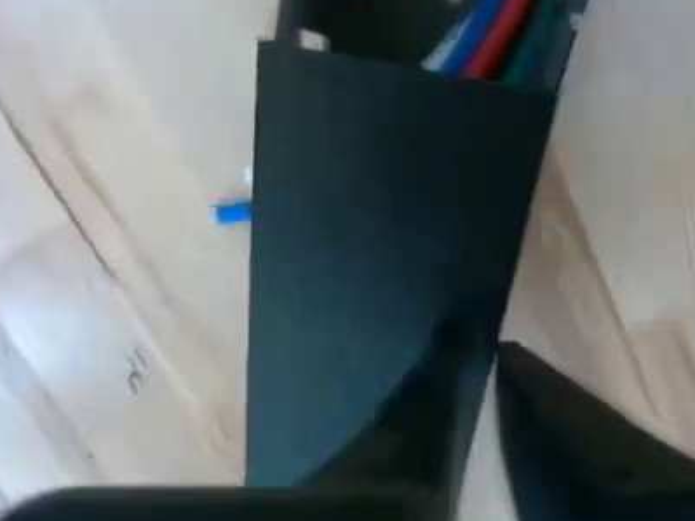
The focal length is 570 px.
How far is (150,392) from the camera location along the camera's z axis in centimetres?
19.3

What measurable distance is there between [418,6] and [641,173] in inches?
2.69

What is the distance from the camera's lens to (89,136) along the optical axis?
0.171 meters

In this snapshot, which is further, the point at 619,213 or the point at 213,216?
the point at 213,216

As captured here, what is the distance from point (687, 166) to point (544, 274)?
0.045 meters

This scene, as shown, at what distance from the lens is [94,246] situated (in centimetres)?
18.2

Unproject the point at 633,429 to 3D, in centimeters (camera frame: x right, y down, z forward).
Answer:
(3.5, 2.1, 6.4)

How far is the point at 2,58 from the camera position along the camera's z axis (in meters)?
0.172

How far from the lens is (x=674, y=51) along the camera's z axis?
0.123 m

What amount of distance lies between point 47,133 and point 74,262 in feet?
0.126

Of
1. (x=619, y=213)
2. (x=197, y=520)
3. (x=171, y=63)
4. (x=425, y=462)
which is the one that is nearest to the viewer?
(x=197, y=520)

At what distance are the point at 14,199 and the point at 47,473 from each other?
0.326 ft

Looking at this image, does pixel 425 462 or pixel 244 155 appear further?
pixel 244 155

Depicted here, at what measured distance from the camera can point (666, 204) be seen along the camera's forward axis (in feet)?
0.437

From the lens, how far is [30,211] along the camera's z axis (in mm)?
184

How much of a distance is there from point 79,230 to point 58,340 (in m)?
0.040

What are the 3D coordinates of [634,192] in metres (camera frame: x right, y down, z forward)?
(0.073, -0.017, 0.135)

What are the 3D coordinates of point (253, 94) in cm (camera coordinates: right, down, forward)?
(-2.4, -4.4, 15.4)

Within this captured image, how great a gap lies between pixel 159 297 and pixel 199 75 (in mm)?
67

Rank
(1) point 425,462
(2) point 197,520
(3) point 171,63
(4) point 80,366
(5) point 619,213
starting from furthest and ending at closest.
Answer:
1. (4) point 80,366
2. (3) point 171,63
3. (5) point 619,213
4. (1) point 425,462
5. (2) point 197,520

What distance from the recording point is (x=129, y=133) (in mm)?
168

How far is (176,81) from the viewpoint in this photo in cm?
15.9

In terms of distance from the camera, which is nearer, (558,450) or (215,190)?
(558,450)
